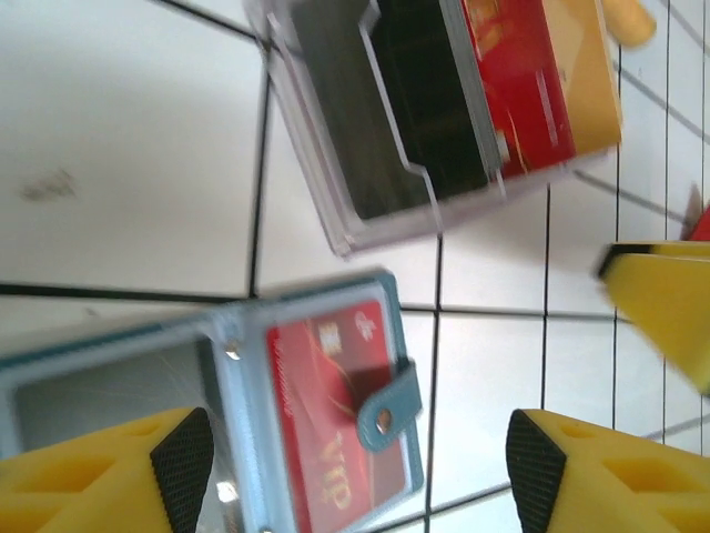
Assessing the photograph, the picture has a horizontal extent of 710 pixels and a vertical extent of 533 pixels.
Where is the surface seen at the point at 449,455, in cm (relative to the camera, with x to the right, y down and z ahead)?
(5.0, 9.6, 22.5)

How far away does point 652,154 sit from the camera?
1.273 feet

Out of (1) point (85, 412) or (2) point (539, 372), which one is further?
(2) point (539, 372)

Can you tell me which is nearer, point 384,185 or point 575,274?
point 384,185

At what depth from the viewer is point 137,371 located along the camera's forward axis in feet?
0.429

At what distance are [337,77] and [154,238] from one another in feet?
0.291

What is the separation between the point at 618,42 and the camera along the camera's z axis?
34.8 cm

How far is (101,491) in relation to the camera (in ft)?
0.196

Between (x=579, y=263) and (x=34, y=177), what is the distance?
0.311m

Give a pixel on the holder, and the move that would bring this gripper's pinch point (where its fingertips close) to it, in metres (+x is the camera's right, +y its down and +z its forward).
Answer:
[239,433], offset (-0.041, 0.022, 0.057)

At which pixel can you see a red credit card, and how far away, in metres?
[333,428], 0.170 metres

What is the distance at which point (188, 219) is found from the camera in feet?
0.495

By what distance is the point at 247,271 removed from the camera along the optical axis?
16.3 cm

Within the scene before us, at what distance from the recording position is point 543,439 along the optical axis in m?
0.077

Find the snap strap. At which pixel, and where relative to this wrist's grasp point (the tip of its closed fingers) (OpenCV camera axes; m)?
(388, 406), offset (0.013, 0.021, 0.081)

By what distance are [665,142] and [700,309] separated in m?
0.380

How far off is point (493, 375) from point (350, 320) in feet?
0.373

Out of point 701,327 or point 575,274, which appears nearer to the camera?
point 701,327

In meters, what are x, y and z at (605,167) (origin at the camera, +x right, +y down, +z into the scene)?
(0.193, -0.078, 0.333)

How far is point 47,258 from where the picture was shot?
127 millimetres
